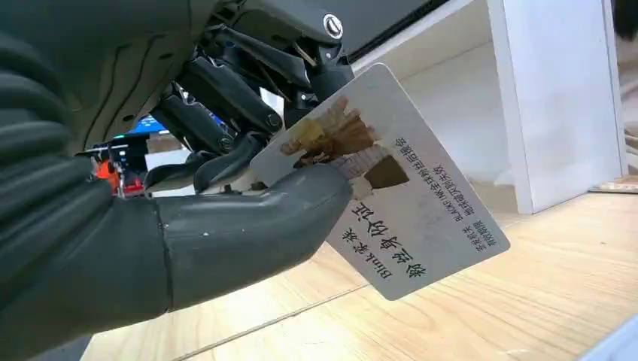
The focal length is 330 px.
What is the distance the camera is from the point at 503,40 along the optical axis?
0.34m

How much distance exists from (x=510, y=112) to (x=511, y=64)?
0.05 meters

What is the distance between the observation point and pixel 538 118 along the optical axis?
361 millimetres

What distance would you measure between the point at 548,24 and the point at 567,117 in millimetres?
108

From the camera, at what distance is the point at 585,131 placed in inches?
15.33

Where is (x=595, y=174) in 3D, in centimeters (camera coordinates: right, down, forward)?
(33.1, -1.5, 39.5)

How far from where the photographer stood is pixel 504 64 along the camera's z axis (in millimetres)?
349

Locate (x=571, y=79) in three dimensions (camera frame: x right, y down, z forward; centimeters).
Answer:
(28.8, -12.6, 37.7)

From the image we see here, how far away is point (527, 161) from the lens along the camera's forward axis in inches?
14.01

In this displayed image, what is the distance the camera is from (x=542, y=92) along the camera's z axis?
0.36m

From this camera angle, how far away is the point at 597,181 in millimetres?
397

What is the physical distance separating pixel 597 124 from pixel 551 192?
0.12 metres

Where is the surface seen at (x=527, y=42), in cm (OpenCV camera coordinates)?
(21.8, -15.7, 35.0)

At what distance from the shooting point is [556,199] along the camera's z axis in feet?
1.22

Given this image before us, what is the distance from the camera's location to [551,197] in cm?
36.8
